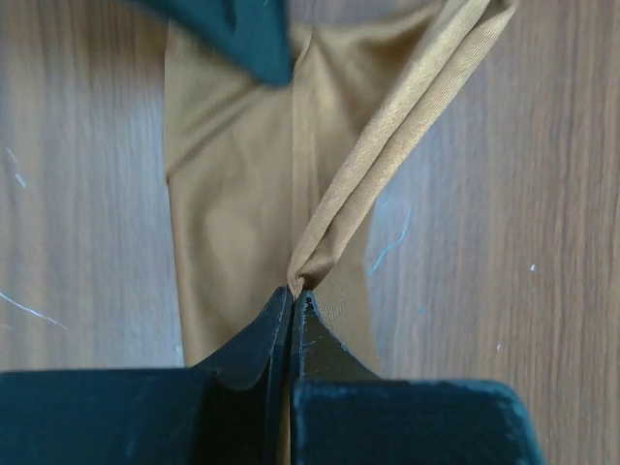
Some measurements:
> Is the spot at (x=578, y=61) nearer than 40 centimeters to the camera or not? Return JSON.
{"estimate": true}
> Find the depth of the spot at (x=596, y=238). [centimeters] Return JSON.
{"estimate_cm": 21.9}
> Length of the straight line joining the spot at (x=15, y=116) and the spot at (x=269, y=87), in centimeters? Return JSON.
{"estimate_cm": 11.7}
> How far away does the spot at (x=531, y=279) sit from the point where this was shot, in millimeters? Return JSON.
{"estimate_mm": 215}
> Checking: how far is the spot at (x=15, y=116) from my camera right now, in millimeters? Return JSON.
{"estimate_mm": 170}
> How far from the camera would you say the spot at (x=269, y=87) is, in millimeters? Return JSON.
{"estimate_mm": 181}
